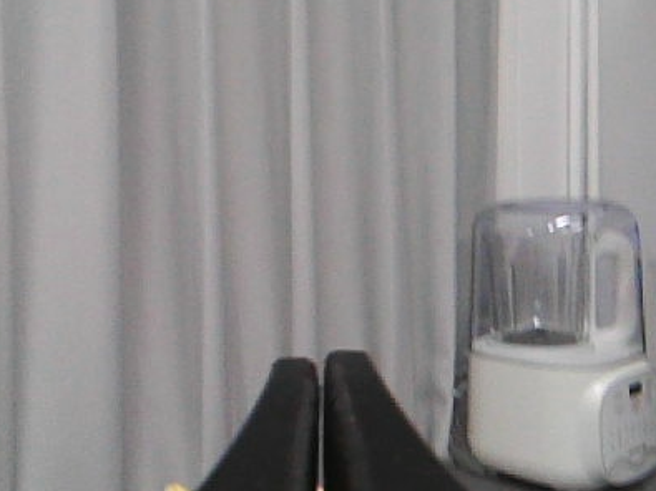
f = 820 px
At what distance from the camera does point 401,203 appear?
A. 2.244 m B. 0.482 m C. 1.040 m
C
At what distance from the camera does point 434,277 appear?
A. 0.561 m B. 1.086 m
B
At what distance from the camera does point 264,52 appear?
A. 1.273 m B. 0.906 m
B
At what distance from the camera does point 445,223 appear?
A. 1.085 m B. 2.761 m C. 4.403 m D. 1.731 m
A
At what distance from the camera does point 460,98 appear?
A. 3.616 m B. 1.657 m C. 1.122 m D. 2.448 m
C
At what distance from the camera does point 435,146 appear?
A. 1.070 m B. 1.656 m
A
